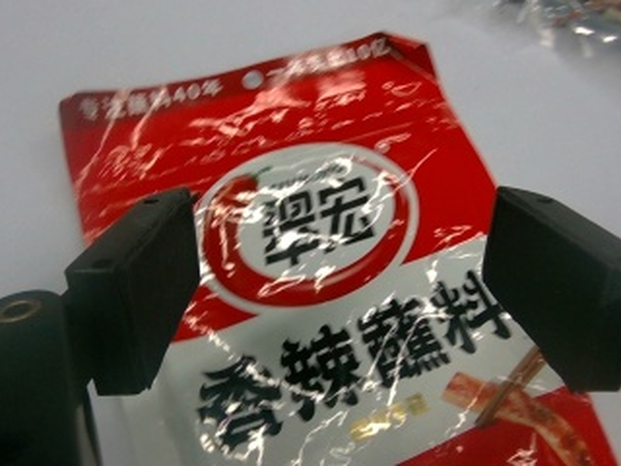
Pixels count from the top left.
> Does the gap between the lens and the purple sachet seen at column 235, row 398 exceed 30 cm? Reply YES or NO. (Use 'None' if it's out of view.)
None
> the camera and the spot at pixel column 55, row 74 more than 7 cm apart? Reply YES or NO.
YES
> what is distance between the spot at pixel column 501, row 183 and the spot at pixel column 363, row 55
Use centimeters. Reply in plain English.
They're about 8.1 cm apart.
